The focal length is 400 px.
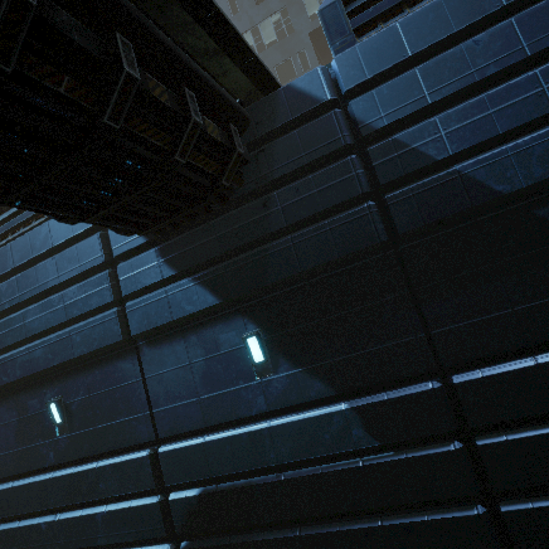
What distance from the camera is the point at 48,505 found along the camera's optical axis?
31.5 feet

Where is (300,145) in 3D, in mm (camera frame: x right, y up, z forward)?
(485, 2413, 7547)

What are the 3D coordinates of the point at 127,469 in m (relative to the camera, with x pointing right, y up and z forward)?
(-3.16, -4.20, 8.70)

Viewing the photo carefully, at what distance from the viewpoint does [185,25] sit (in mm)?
6100

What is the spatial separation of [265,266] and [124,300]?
3.75 m

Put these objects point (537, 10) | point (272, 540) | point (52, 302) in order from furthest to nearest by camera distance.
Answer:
point (52, 302)
point (272, 540)
point (537, 10)

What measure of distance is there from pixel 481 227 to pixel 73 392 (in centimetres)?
954

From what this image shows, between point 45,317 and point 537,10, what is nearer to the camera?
point 537,10

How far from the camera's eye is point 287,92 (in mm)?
7725

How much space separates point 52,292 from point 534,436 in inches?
414

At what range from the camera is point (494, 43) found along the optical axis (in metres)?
6.32

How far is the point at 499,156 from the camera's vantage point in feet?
20.3

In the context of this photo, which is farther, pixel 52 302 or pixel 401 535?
pixel 52 302

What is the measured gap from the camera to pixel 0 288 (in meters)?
10.8

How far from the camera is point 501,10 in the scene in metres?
6.34

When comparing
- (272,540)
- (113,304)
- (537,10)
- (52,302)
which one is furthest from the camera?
(52,302)

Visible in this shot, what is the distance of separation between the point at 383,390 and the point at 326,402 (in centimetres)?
111

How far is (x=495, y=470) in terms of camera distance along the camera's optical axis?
5.94 m

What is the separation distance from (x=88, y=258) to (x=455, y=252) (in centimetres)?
793

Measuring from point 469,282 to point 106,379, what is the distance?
7964mm

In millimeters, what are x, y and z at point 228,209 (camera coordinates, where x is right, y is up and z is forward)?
(-942, 1330, 8295)

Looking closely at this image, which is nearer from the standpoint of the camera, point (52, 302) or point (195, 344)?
point (195, 344)

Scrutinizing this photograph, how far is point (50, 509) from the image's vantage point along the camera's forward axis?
9.59 m
